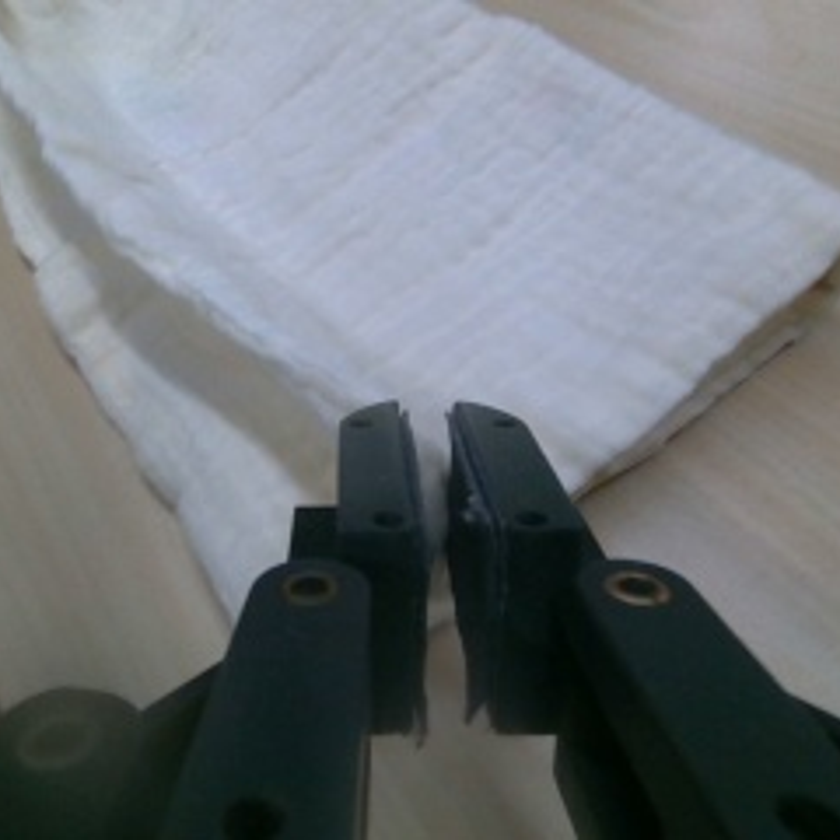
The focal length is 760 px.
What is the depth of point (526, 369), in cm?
14.8
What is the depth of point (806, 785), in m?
0.048
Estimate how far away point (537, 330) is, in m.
0.155
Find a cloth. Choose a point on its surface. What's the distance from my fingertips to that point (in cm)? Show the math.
Where the fingertips would meet: pixel (419, 463), depth ≈ 11.2 cm
Cloth: pixel (407, 194), depth ≈ 18.5 cm
Forward = object depth - fingertip depth = 18.5 - 11.2 = 7.3 cm
Right of the fingertips ≈ 0.3 cm
Down from the fingertips ≈ -6.1 cm
Total distance = √(forward² + right² + down²) = √(7.3² + 0.3² + (-6.1)²) = 9.5 cm
